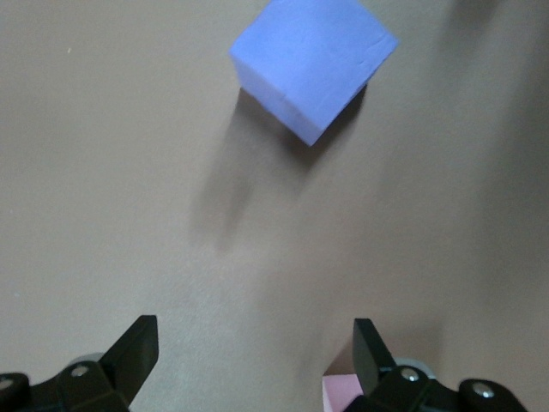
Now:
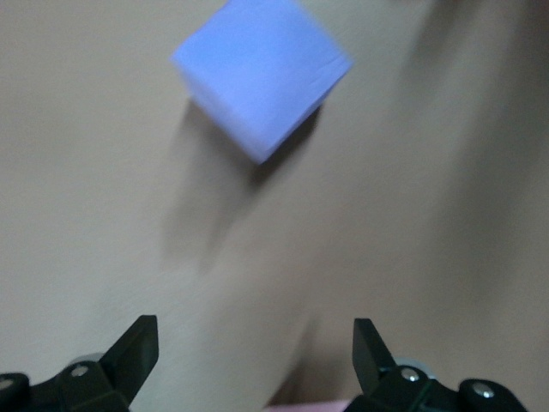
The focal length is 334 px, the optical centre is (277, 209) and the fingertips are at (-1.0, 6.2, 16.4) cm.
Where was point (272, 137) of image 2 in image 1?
[323, 119]
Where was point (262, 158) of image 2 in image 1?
[314, 139]
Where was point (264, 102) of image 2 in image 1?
[316, 85]
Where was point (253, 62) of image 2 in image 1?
[304, 49]
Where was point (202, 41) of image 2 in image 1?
[255, 34]
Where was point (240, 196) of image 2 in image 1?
[290, 178]
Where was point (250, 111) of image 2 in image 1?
[301, 95]
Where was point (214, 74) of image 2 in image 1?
[267, 63]
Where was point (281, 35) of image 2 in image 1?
[330, 21]
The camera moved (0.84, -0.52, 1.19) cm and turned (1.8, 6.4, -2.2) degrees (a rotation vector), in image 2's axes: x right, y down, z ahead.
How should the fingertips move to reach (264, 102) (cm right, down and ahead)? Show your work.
In image 1: (316, 85)
Lens distortion: small
Without the rotation = (316, 85) rotated by (-1.8, -6.4, 2.2) degrees = (283, 99)
Shift in x = 283 - 264 = 19 px
Pixels from centre = 283 - 277 = 6 px
Depth = (focal length * move right - pixels from centre * move ahead) / shift = (334 * 0.84 - 6 * 1.19) / 19 = (280.56 - 7.14) / 19 = 273.42 / 19 = 14.4 cm
Right of the camera = (x - centre x) * depth / focal length = (264 - 277) * 14.4 / 334 = -0.6 cm
Down from the camera = (y - centre y) * depth / focal length = (102 - 209) * 14.4 / 334 = -4.6 cm
Offset = (right, down, depth) - fingertips = (-0.6, -4.6, 14.4) - (-1.0, 6.2, 16.4) = (0.4, -10.8, -2.0) cm
Would the fingertips close on that exact spot? no
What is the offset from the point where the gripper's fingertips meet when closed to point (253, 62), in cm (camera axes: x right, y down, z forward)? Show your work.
In image 1: (304, 49)
Lens distortion: small
Without the rotation = (304, 49) rotated by (-1.8, -6.4, 2.2) degrees = (272, 63)
Shift in x = 272 - 253 = 19 px
Pixels from centre = 272 - 277 = -5 px
Depth = (focal length * move right - pixels from centre * move ahead) / shift = (334 * 0.84 - (-5) * 1.19) / 19 = (280.56 - (-5.95)) / 19 = 286.51 / 19 = 15.1 cm
Right of the camera = (x - centre x) * depth / focal length = (253 - 277) * 15.1 / 334 = -1.1 cm
Down from the camera = (y - centre y) * depth / focal length = (62 - 209) * 15.1 / 334 = -6.6 cm
Offset = (right, down, depth) - fingertips = (-1.1, -6.6, 15.1) - (-1.0, 6.2, 16.4) = (-0.1, -12.8, -1.3) cm
Would the fingertips close on that exact spot? no
